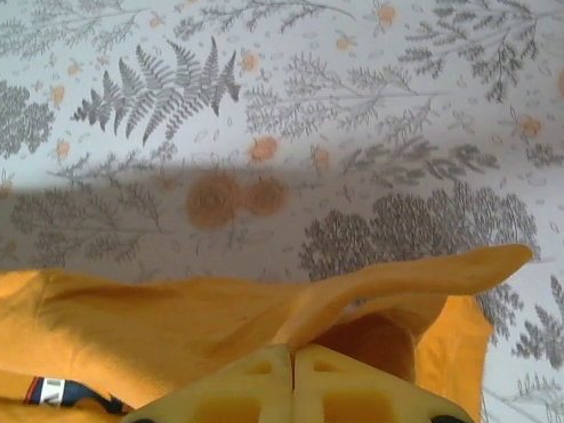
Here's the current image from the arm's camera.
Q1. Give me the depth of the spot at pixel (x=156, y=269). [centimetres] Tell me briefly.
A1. In camera coordinates, the spot at pixel (x=156, y=269) has a depth of 33.8 centimetres.

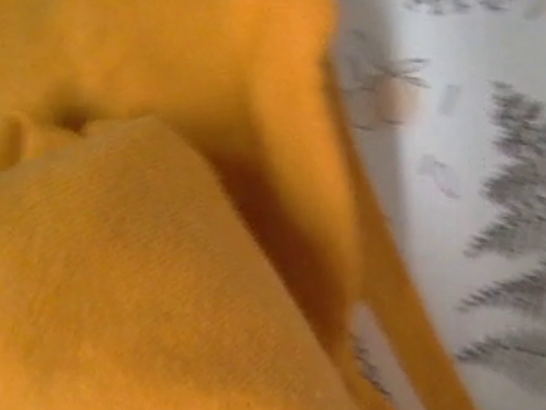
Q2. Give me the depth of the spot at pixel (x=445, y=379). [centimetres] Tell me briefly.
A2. In camera coordinates, the spot at pixel (x=445, y=379) has a depth of 16.5 centimetres.

